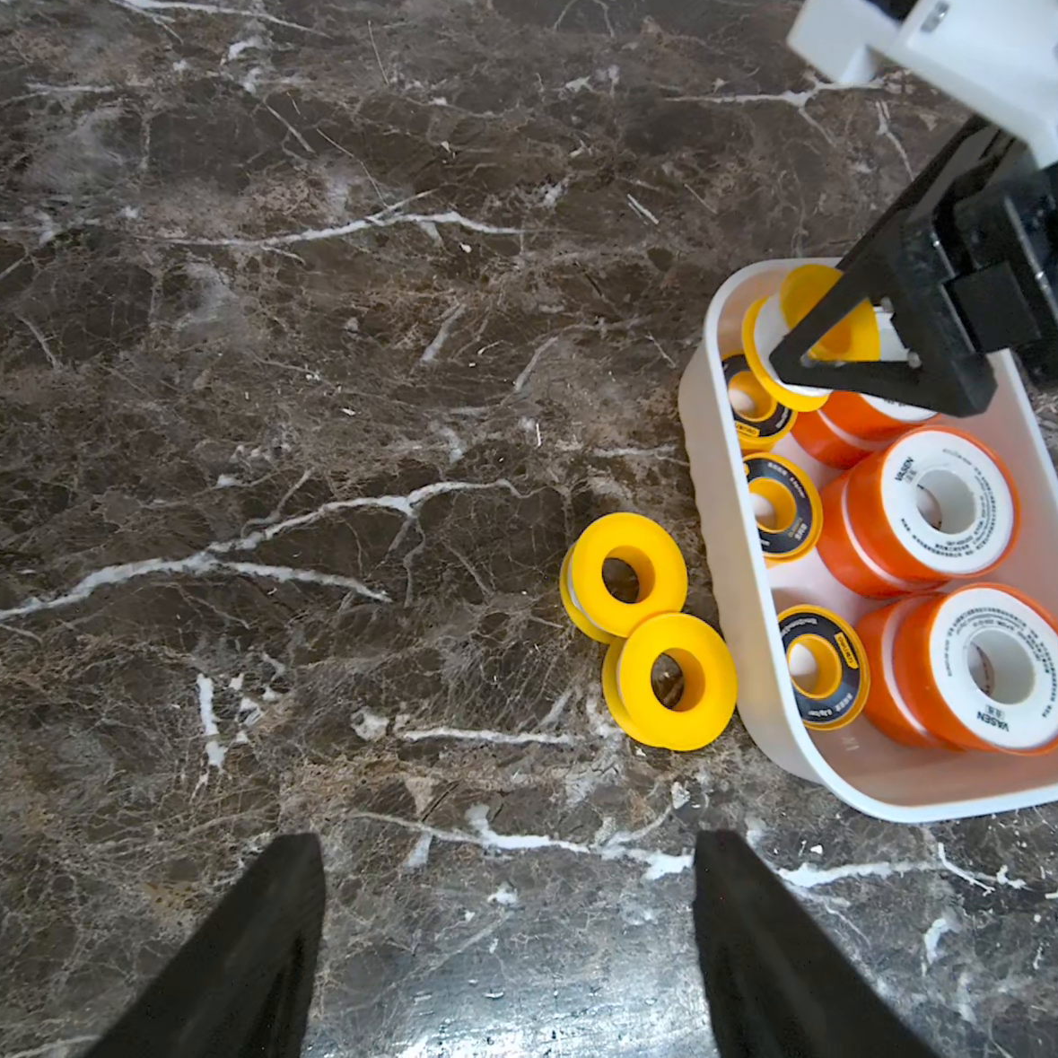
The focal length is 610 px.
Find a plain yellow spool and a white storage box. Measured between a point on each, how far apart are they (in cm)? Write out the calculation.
Plain yellow spool: pixel (621, 536), depth ≈ 29.7 cm
White storage box: pixel (902, 782), depth ≈ 27.3 cm
Difference across the image ≈ 16.1 cm
Depth difference = 29.7 - 27.3 = 2.4 cm
Straight-line distance = √(difference across the image² + depth difference²) = √(16.1² + 2.4²) = 16.3 cm
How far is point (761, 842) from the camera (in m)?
0.290
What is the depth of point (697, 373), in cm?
30.2
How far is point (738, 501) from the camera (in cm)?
26.6
